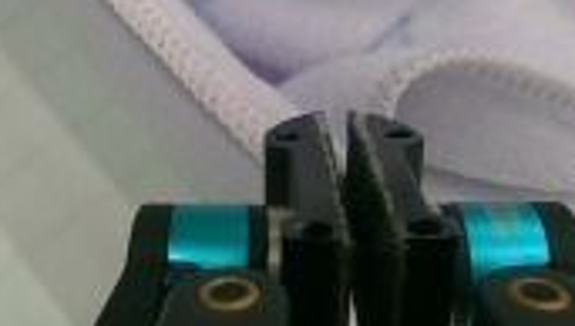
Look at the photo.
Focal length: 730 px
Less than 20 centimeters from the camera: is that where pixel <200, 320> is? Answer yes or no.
Yes.

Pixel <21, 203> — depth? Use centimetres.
About 15.4 centimeters.

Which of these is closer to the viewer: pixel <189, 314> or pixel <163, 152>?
Pixel <189, 314>.

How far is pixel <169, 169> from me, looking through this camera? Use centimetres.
About 15.9 centimeters.

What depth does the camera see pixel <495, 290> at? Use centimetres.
About 7.0 centimeters.

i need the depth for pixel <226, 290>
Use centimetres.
About 7.0 centimeters.

